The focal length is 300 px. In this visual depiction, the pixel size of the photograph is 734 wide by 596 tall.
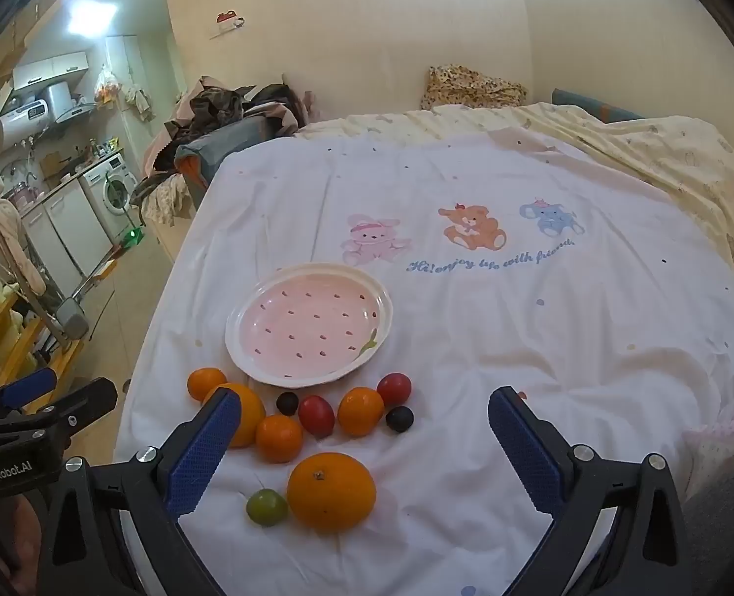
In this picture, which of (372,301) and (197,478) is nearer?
(197,478)

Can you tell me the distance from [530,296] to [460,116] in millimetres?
1037

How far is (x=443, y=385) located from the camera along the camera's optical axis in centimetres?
27.8

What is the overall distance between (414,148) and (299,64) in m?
1.07

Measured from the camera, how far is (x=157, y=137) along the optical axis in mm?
862

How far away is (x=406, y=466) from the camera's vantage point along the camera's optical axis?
0.21 m

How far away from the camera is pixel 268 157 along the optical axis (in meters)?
0.72

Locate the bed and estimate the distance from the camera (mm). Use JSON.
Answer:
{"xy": [525, 331], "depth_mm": 305}

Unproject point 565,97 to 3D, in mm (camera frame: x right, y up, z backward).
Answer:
(990, 1006, -1025)

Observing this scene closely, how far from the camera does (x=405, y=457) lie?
0.714ft

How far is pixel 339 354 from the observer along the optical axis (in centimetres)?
33.3

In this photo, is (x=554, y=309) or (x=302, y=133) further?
(x=302, y=133)

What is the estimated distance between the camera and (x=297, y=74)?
4.218 feet

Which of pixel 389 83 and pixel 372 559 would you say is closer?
pixel 372 559

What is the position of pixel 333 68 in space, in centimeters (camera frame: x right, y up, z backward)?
(-18.0, 124.8, -129.7)

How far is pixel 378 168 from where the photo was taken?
0.70 m

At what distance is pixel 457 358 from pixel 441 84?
1.65m

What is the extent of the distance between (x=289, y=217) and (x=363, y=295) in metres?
0.28

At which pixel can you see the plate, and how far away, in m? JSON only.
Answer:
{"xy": [259, 371], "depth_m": 0.296}
